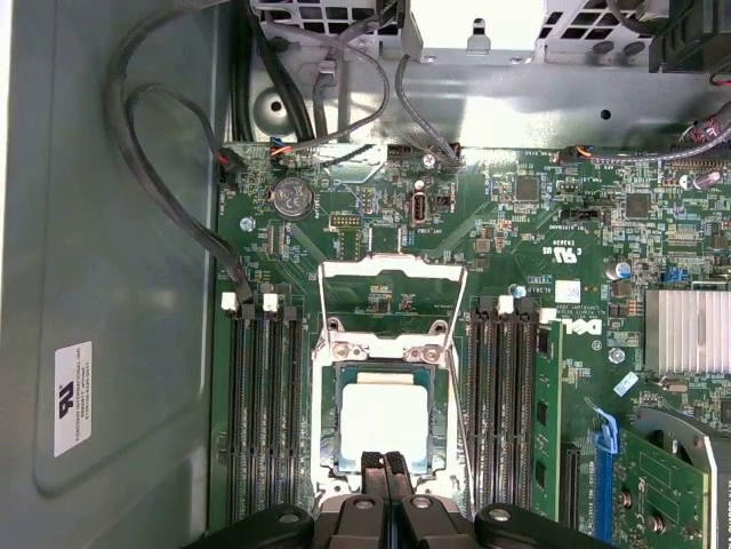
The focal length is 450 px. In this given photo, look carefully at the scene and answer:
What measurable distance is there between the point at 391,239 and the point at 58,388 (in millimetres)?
158

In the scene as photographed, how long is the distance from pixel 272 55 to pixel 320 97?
3.6 cm

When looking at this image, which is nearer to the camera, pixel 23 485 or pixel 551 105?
pixel 23 485

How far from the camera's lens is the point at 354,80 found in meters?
0.252

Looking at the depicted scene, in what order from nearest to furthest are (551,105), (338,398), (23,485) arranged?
1. (23,485)
2. (338,398)
3. (551,105)

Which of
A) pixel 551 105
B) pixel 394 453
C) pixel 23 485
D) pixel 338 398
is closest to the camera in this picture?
pixel 23 485

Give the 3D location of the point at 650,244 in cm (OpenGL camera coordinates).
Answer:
(14.9, 1.9, -23.4)

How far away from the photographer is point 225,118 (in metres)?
0.247

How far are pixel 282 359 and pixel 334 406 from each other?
3.6cm

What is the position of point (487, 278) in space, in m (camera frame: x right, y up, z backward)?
(0.063, 0.001, -0.235)

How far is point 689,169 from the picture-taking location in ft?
0.767

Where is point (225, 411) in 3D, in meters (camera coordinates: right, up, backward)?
(-0.073, -0.068, -0.234)

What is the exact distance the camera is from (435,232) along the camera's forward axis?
236mm

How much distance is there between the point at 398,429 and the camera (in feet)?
0.736

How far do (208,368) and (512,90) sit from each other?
8.78 inches

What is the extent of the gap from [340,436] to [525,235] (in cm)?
14.0

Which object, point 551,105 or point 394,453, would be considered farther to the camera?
point 551,105

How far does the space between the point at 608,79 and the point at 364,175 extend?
5.82 inches

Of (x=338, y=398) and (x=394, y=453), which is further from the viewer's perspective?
(x=338, y=398)

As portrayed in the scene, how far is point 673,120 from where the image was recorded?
0.815 feet

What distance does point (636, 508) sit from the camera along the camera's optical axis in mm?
202

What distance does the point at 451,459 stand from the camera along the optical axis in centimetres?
23.1

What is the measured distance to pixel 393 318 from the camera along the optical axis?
235mm
